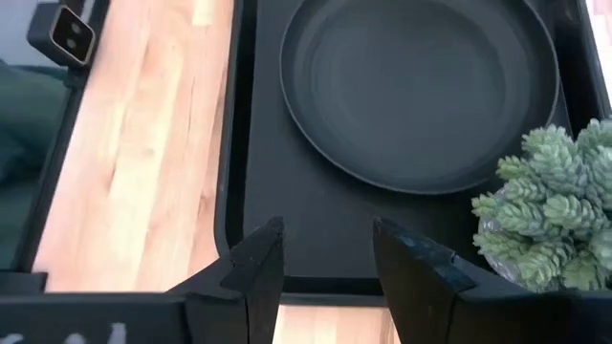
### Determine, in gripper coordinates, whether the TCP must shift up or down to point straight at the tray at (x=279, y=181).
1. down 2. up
1.

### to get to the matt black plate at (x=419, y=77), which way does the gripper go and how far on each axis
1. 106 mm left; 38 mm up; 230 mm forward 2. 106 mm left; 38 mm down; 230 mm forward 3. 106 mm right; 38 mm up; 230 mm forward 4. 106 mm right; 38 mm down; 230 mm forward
3.

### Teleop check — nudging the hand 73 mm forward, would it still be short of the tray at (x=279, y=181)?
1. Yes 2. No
1.

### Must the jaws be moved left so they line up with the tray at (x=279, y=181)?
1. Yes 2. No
1.

